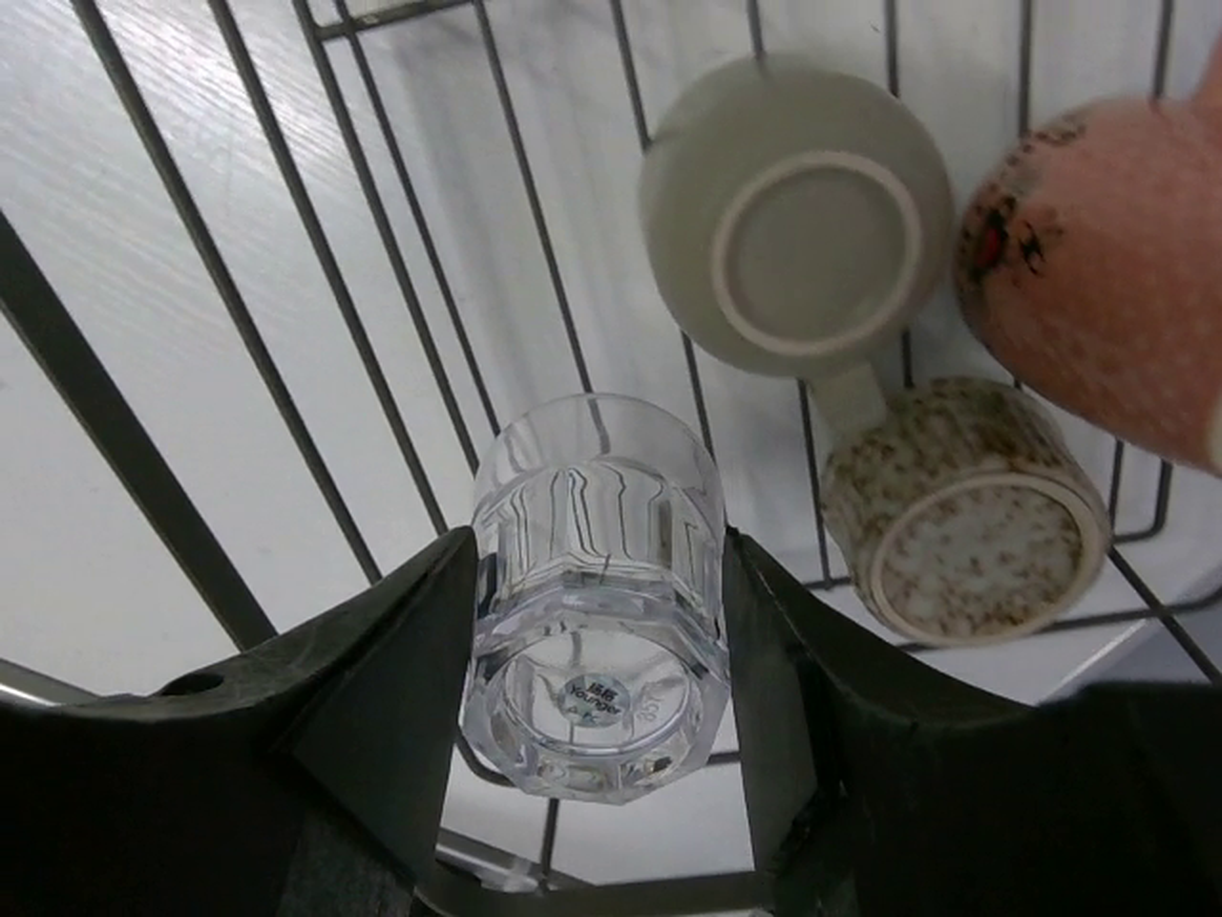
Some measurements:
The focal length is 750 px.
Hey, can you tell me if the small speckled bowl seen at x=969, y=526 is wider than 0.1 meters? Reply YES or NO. NO
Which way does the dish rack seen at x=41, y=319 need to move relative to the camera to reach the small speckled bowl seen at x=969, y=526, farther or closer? Farther
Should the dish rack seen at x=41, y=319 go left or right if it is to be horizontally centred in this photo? Right
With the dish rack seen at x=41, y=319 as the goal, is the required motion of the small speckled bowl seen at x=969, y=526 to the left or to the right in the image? Left
